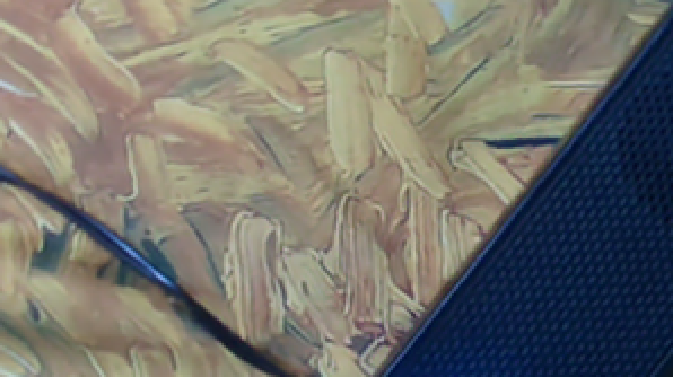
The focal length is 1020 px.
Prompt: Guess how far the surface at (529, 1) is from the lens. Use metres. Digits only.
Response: 0.315

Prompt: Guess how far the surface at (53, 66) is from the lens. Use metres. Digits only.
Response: 0.327

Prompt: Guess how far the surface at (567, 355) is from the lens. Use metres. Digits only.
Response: 0.259

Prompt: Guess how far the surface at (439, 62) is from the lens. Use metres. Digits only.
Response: 0.318

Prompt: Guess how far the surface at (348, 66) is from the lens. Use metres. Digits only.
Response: 0.319

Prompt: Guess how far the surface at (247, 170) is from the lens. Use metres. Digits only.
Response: 0.322

